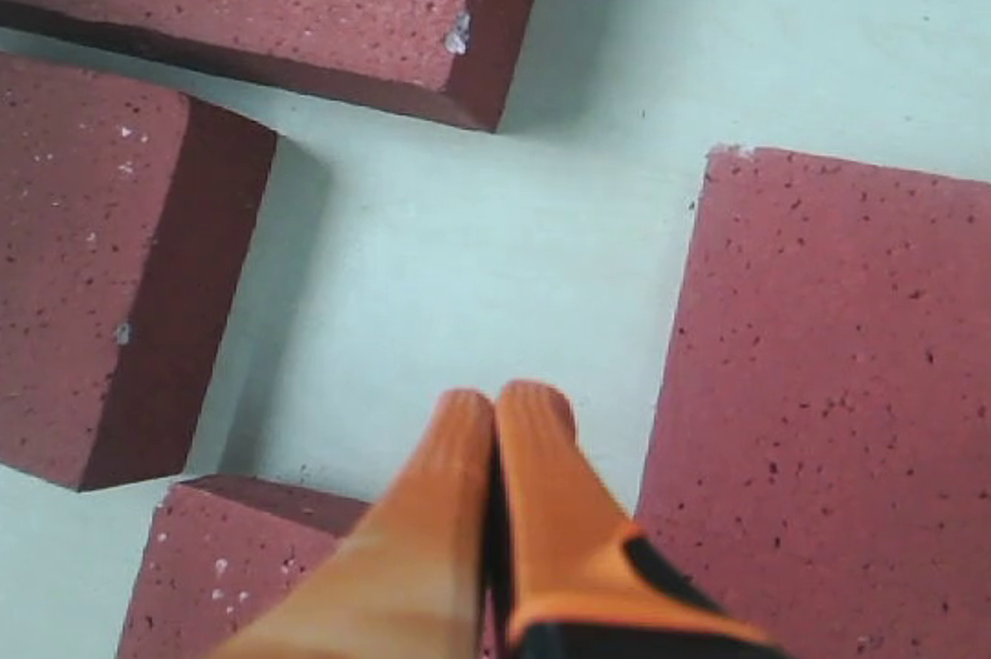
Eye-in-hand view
Aligning the TCP with the brick at (88, 202) requires a shift to the left.
Counting only the direction the gripper points, the brick at (88, 202) is ahead of the jaw tips by 159 mm.
